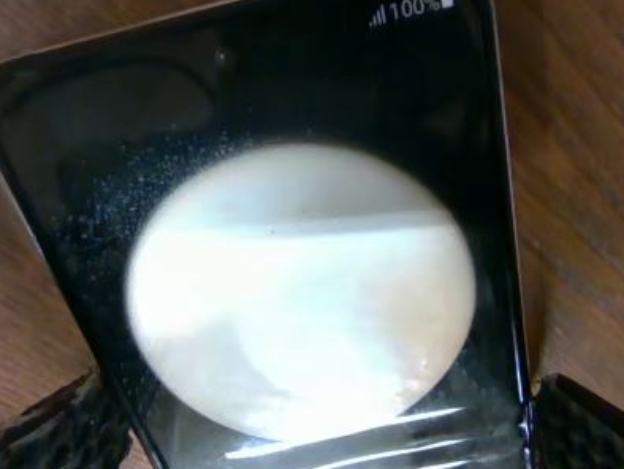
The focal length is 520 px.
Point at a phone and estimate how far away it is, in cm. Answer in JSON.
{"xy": [334, 64], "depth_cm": 7.0}
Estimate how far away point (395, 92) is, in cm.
7.1
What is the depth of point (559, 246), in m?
0.094
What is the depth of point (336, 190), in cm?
7.4
